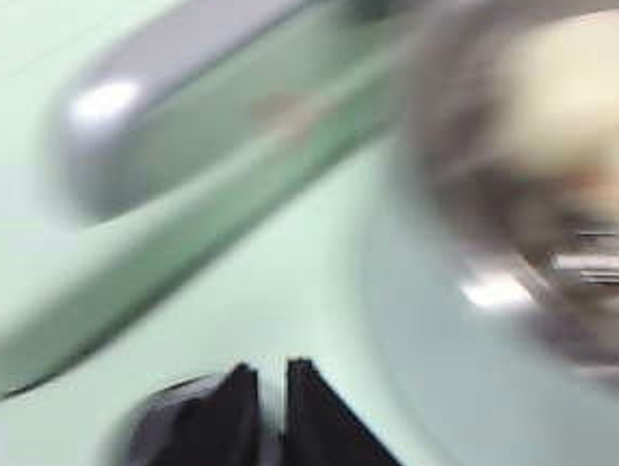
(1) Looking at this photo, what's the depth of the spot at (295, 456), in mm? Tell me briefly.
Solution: The range from the camera to the spot at (295, 456) is 108 millimeters.
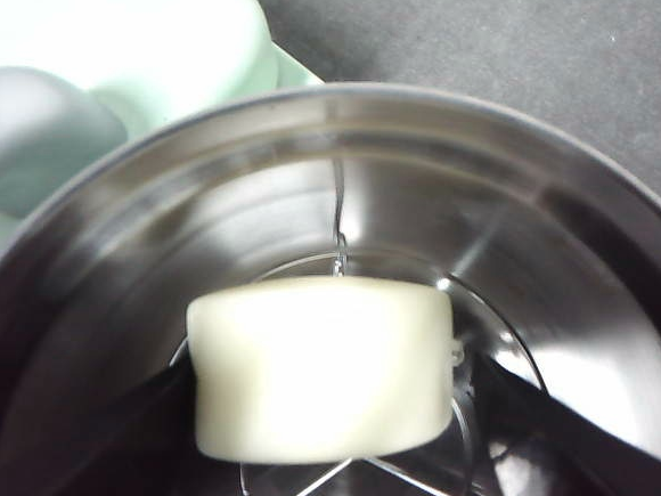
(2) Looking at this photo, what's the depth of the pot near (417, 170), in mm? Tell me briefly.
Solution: The range from the camera to the pot near (417, 170) is 104 millimeters.
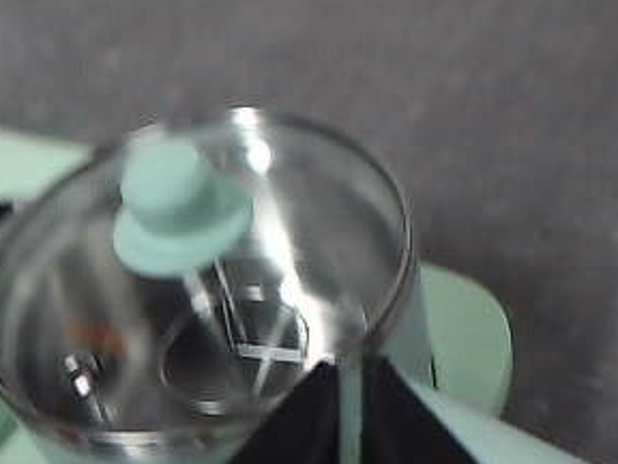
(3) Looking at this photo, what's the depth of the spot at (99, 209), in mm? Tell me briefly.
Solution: The range from the camera to the spot at (99, 209) is 402 millimeters.
